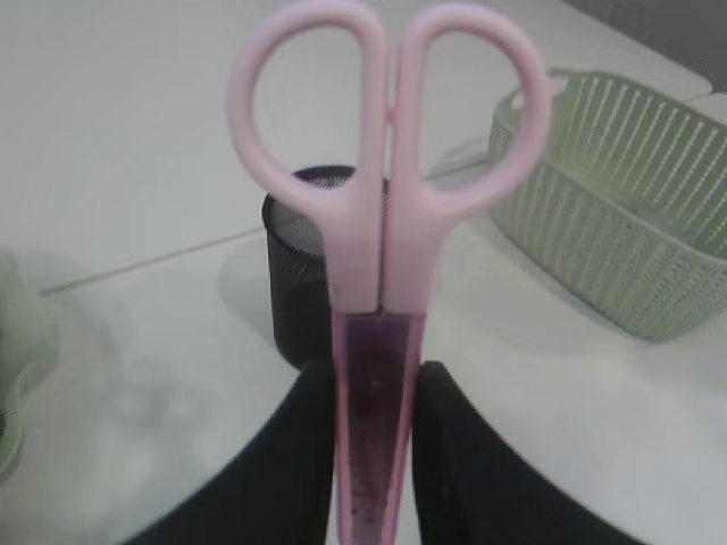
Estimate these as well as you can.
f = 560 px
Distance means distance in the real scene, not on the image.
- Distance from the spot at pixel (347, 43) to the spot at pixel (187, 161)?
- Approximately 0.286 meters.
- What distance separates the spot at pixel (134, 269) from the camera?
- It's about 0.396 meters away.
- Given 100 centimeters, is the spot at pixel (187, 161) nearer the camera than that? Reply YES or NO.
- YES
